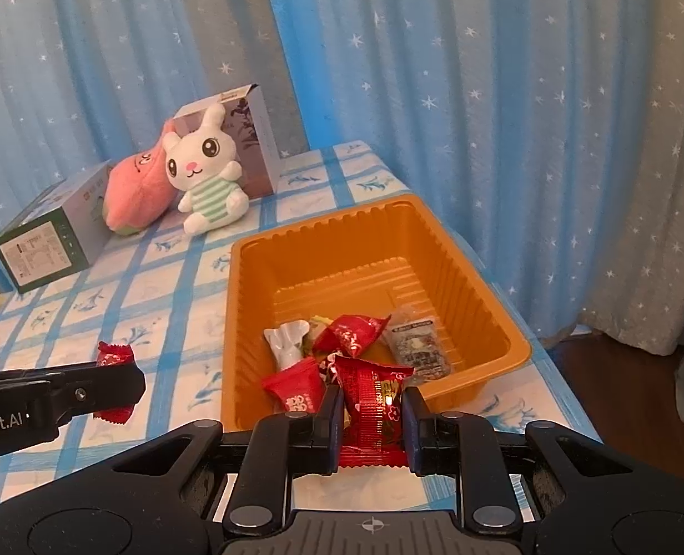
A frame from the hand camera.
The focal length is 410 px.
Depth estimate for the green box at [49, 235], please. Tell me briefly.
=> Around 60.9 centimeters.
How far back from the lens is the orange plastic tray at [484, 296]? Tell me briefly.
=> Around 30.6 centimeters.
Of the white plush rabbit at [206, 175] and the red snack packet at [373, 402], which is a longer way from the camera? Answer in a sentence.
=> The white plush rabbit is more distant.
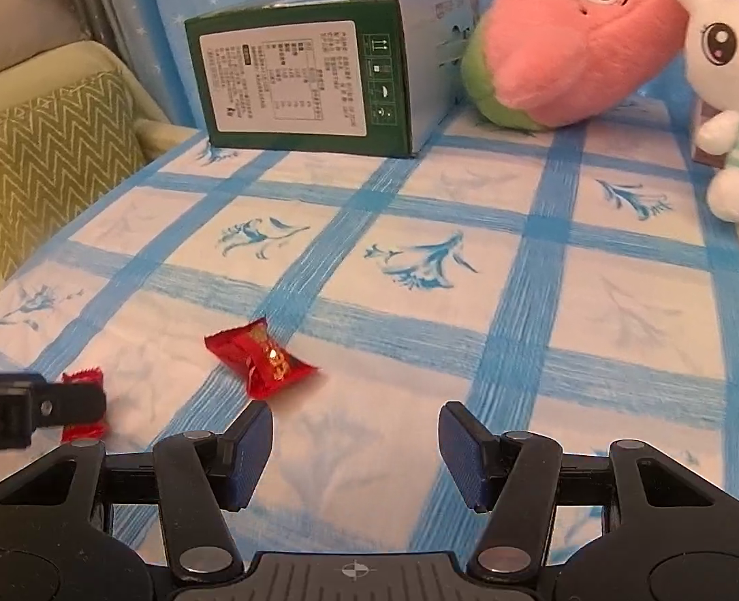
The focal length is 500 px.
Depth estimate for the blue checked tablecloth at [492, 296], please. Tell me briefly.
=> Around 25.6 centimeters.
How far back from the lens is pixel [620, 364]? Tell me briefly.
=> Around 21.2 centimeters.
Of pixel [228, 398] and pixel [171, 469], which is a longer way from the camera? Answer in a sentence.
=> Pixel [228, 398] is more distant.
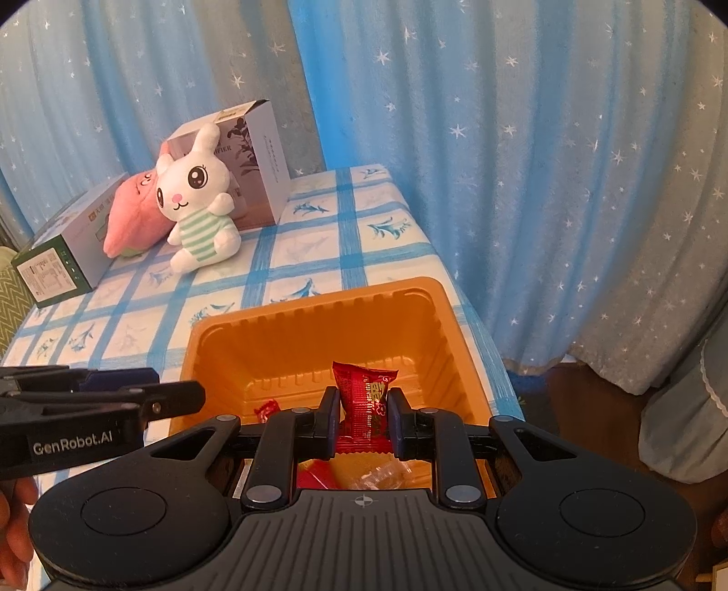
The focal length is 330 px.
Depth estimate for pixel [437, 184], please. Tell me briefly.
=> Around 63.7 centimeters.
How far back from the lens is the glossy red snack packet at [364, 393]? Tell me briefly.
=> Around 14.3 centimeters.
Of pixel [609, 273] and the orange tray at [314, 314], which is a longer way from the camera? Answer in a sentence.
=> Pixel [609, 273] is more distant.
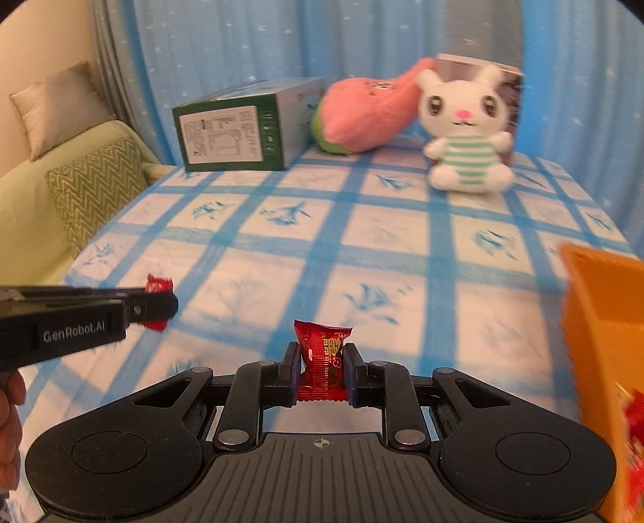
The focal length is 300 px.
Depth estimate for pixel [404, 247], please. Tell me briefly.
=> Around 29.8 centimeters.
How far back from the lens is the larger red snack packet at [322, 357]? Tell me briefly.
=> Around 13.8 centimeters.
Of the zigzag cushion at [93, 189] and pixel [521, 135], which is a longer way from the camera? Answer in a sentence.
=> The zigzag cushion at [93, 189] is more distant.
